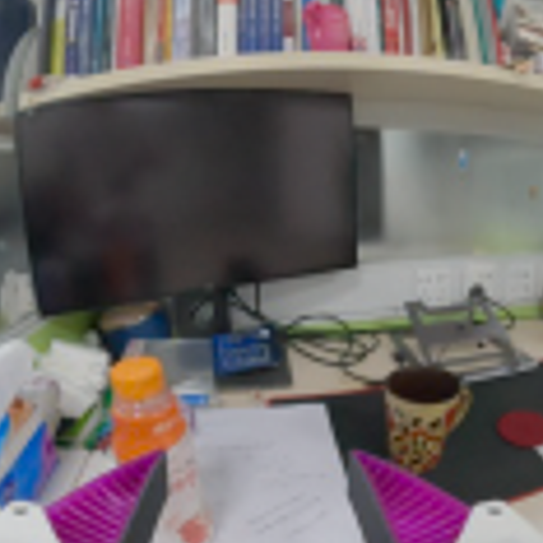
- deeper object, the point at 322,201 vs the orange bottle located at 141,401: the point at 322,201
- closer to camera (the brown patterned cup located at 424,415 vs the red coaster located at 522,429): the brown patterned cup
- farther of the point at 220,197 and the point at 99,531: the point at 220,197
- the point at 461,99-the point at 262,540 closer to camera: the point at 262,540
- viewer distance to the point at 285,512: 15.3 in
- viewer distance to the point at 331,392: 24.6 in
